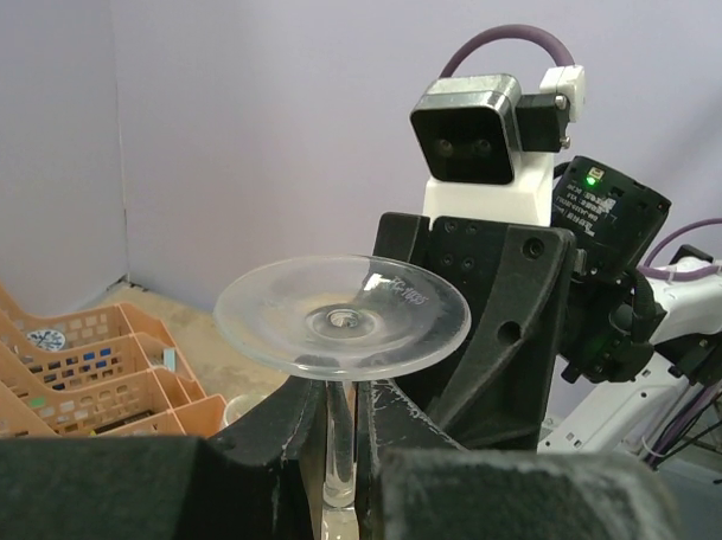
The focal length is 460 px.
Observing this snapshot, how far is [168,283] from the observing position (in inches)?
36.78

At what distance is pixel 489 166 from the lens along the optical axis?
0.616 feet

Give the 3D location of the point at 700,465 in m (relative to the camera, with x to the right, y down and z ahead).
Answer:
(0.719, 0.416, 0.941)

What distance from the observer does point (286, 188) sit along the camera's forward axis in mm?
767

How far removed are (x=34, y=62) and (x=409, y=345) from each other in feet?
2.464

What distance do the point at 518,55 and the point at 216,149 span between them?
1.595ft

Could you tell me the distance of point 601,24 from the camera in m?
0.575

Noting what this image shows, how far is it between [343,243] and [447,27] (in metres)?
0.355

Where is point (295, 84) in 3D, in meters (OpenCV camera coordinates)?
(-0.096, -0.275, 0.690)

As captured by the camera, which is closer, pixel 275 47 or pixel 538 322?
pixel 538 322

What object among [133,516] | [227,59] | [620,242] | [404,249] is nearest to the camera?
[133,516]

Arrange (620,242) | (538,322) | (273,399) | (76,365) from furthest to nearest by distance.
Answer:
(76,365) → (620,242) → (538,322) → (273,399)

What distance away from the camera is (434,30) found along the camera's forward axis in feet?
2.014

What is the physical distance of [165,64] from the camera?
734mm

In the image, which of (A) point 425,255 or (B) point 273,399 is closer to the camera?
(B) point 273,399

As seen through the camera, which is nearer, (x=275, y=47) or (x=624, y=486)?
(x=624, y=486)

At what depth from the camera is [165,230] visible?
2.882 feet

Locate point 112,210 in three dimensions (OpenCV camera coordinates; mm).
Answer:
(-458, -110, 856)

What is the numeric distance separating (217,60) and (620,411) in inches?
28.33

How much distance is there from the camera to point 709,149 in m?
0.605

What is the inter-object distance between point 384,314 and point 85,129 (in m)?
0.795

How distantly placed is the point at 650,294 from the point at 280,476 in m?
0.297

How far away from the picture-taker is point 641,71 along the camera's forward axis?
58.6 centimetres
